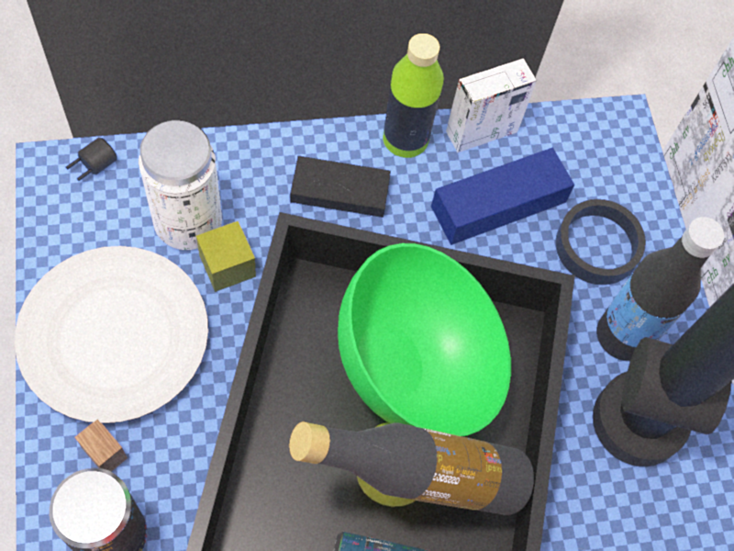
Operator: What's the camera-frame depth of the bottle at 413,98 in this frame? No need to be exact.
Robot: About 105 centimeters
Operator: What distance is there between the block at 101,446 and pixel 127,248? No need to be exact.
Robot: About 21 centimeters
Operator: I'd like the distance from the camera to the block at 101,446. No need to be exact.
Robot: About 95 centimeters
